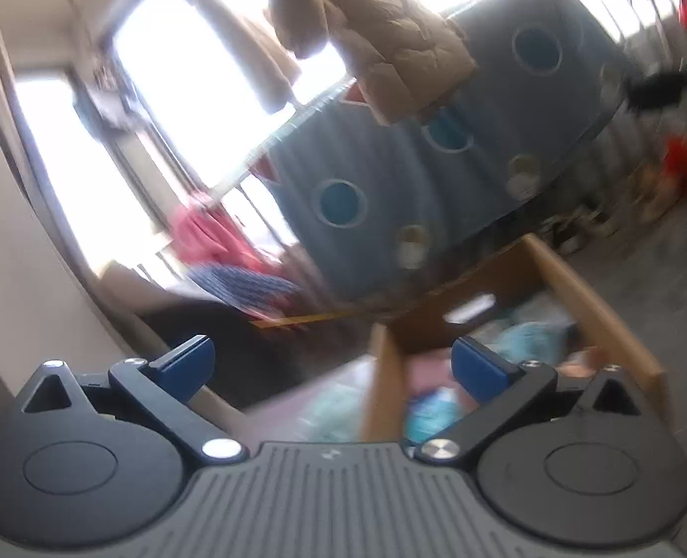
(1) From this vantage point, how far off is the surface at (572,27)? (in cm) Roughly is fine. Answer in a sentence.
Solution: The depth is 101 cm.
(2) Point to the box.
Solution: (595,308)
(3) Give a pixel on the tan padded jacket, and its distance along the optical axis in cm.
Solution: (375,33), 89 cm
